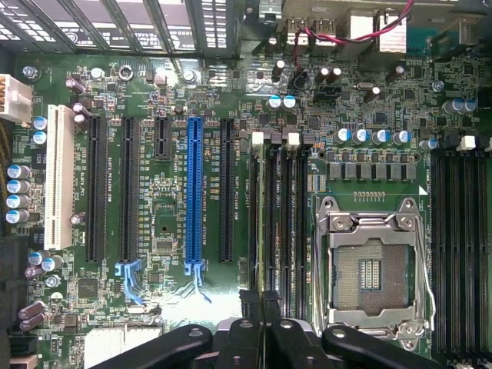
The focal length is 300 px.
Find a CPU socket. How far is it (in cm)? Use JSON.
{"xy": [373, 264], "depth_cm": 20.2}
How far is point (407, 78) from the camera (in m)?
0.211
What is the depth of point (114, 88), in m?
0.197
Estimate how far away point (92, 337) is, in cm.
18.5
